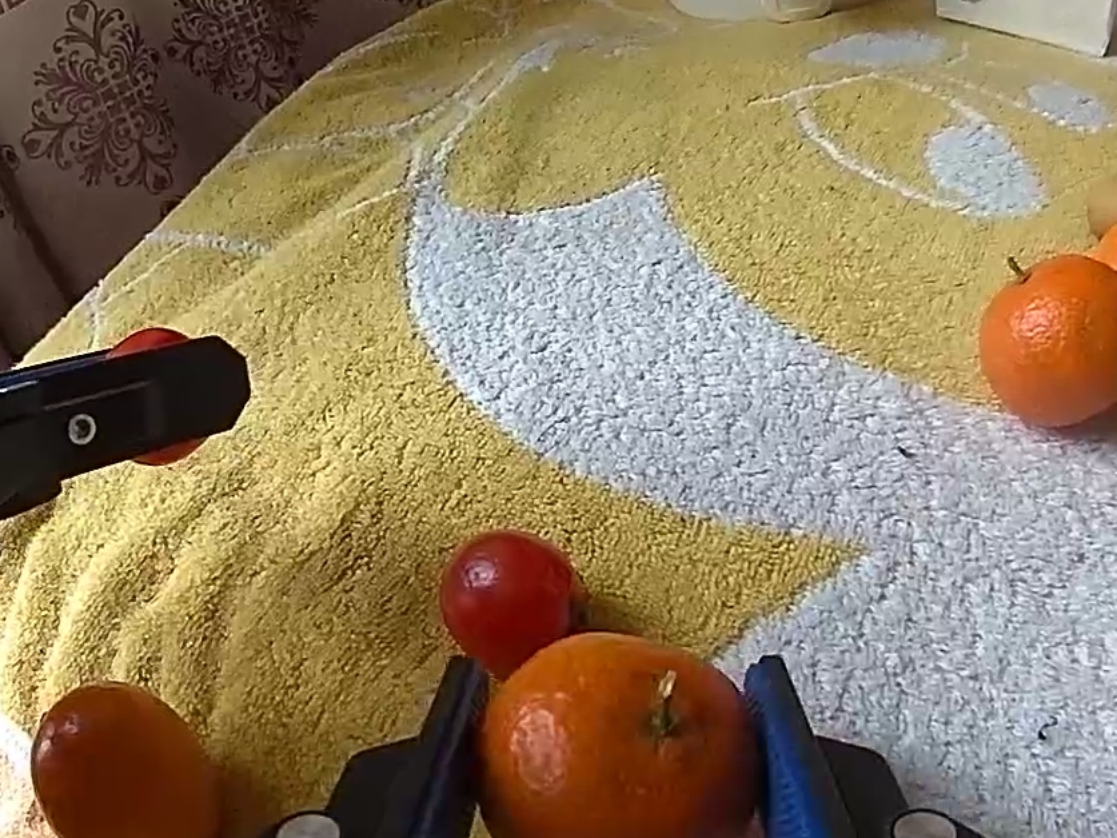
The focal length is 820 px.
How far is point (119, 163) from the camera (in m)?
0.45
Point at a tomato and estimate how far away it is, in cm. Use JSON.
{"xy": [510, 591], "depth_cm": 14.6}
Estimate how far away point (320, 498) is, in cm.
20.2
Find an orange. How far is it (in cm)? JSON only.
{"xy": [621, 759], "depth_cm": 9.6}
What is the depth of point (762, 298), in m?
0.22
